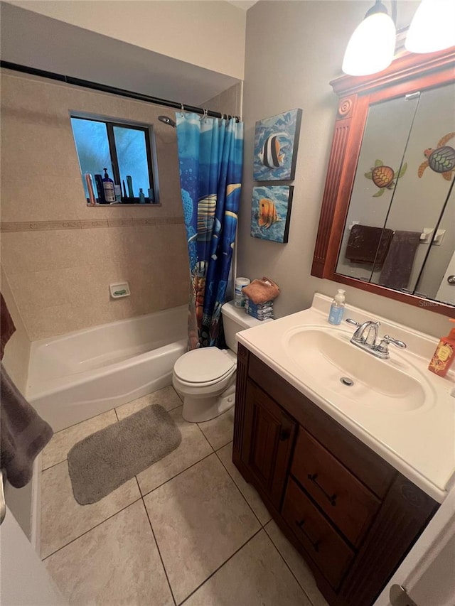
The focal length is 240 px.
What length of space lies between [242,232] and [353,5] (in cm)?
107

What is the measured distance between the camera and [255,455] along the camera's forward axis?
3.74 feet

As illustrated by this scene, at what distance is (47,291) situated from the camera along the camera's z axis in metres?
1.81

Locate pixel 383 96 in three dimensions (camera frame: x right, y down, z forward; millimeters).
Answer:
(571, -754, 878)

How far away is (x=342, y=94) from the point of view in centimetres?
98

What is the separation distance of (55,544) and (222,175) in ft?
6.75

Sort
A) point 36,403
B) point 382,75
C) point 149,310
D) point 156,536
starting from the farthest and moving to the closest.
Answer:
point 149,310 > point 36,403 > point 156,536 > point 382,75

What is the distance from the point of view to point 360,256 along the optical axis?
3.47 ft

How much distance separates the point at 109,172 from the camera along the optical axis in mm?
1914

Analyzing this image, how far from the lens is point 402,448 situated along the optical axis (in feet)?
1.87

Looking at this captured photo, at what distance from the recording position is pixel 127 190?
1.99 m

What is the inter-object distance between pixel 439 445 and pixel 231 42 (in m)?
1.97

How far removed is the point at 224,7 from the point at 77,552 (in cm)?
268

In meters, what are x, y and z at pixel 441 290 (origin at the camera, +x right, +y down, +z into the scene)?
(0.76, -0.04, 0.85)

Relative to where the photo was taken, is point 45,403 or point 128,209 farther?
point 128,209

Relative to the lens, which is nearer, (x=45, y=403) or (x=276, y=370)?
(x=276, y=370)

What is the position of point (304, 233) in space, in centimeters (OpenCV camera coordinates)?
(41, -37, 127)

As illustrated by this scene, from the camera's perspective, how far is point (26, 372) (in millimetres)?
1573

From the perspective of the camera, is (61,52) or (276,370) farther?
(61,52)

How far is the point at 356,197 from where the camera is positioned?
1.02 m

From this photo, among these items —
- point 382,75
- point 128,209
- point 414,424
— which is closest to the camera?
point 414,424

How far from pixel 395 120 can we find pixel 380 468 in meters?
1.14

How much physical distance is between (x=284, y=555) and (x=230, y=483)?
0.36 metres
